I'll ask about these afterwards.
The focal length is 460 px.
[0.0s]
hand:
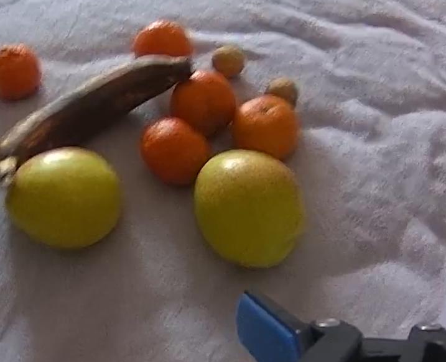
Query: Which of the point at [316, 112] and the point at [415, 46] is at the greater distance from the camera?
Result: The point at [415, 46]
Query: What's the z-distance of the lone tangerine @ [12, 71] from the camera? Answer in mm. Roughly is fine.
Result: 333 millimeters
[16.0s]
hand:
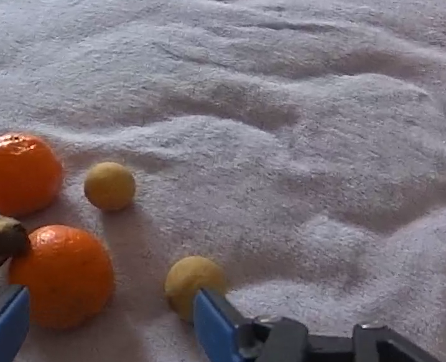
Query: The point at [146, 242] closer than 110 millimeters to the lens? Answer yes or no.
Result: No
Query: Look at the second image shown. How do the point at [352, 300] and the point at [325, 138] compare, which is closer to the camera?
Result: The point at [352, 300]
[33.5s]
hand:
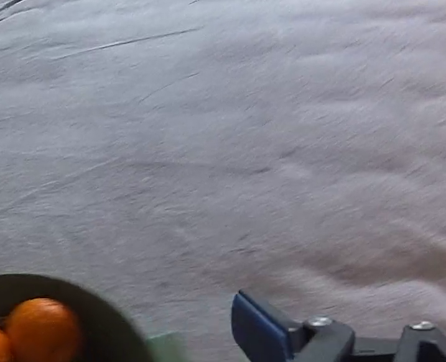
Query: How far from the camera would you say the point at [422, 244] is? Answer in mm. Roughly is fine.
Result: 339 millimeters
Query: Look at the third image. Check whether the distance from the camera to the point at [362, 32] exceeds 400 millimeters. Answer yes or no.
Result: Yes
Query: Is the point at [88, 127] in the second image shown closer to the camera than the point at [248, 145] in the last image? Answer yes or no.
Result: Yes
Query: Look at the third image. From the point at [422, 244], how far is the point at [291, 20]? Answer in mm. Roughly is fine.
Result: 433 millimeters
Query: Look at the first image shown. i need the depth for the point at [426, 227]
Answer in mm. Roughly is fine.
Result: 308 millimeters
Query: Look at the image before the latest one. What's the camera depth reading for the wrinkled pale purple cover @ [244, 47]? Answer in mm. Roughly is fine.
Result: 322 millimeters
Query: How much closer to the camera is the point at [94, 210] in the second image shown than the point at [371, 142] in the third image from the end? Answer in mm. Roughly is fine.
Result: 111 millimeters
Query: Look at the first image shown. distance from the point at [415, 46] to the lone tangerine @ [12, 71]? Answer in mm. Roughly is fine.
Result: 374 millimeters
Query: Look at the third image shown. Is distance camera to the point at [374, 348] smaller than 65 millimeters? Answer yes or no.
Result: No
